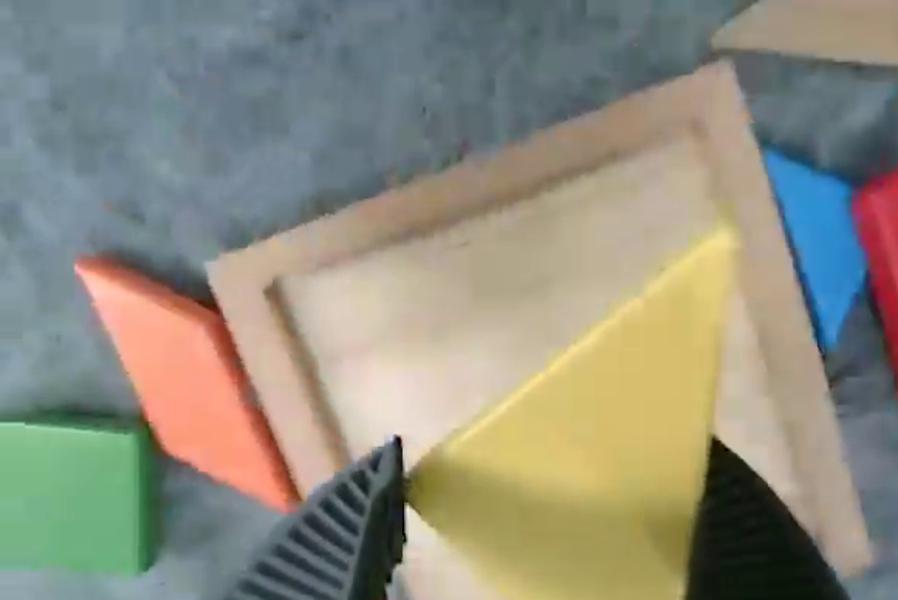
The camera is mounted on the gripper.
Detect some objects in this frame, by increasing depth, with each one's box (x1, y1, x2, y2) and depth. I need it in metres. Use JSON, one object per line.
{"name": "blue triangle block", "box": [763, 149, 865, 352], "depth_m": 0.156}
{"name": "red triangle block", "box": [76, 257, 297, 512], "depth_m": 0.157}
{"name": "green block", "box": [0, 417, 158, 574], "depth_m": 0.163}

